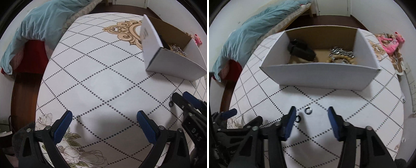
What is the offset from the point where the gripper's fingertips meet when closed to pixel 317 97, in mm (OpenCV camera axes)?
(9, -19, 16)

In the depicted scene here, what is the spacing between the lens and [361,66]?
7.7cm

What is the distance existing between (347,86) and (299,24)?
1828 millimetres

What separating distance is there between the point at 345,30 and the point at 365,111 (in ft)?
0.570

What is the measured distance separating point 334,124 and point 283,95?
0.391 feet

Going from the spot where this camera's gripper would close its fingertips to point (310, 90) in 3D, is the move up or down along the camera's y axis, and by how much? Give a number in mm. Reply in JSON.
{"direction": "up", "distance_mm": 32}

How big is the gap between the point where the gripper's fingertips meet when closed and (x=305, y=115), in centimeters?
1.8

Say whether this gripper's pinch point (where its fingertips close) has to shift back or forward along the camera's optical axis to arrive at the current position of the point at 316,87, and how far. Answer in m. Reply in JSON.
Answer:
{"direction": "forward", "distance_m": 0.022}

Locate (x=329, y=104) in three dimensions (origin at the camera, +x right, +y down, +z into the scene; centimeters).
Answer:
(3.0, 3.0, 13.6)

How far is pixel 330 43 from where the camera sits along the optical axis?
6.82 inches

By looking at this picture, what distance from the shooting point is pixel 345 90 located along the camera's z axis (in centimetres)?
14.1

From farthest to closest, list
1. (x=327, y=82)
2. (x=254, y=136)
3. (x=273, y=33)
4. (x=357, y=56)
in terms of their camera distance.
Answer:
(x=273, y=33), (x=357, y=56), (x=327, y=82), (x=254, y=136)

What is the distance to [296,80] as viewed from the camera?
0.442 feet

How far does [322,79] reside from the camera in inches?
4.70

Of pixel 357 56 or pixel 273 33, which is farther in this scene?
pixel 273 33

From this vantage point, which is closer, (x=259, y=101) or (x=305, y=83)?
(x=305, y=83)

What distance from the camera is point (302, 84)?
148mm

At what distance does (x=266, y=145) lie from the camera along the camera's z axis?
0.384 ft

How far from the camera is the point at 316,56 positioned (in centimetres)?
18.5

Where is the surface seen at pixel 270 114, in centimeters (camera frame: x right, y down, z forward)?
(-8.6, 5.7, 14.5)

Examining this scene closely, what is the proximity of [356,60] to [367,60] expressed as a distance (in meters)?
0.058

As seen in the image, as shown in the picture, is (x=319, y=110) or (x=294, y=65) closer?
(x=294, y=65)

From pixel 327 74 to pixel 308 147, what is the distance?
0.124 metres

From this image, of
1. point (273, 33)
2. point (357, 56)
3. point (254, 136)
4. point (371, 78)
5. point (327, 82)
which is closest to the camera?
point (254, 136)

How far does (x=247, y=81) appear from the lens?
8.11 inches

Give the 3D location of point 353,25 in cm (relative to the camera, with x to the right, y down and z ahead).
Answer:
(81.5, -121.8, 104.8)

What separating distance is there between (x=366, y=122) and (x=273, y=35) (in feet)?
1.641
